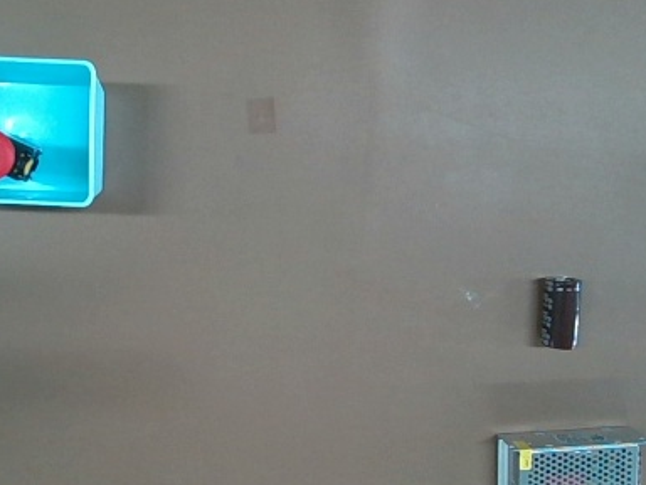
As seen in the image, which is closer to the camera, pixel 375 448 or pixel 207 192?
pixel 207 192

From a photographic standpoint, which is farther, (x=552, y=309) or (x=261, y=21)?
(x=552, y=309)

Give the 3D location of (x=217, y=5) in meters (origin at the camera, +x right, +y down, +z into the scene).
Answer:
(-0.090, -0.199, 0.549)

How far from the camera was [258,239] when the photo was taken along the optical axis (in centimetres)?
57.2

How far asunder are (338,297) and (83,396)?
24.5 centimetres

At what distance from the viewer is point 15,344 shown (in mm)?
548

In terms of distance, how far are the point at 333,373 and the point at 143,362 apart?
17.1 cm

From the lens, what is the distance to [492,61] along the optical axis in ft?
1.925

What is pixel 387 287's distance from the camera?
592 millimetres

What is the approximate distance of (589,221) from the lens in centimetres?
61.3

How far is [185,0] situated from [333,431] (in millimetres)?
400

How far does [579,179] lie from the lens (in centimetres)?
60.8

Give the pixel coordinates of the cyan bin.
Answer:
(88, 123)

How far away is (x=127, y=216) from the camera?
55.3 centimetres

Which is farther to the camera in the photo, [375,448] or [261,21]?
[375,448]

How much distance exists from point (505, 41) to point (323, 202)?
0.210 m

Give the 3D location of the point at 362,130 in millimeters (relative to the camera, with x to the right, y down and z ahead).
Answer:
(33, -97, 576)

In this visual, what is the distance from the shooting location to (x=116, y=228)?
0.553 m
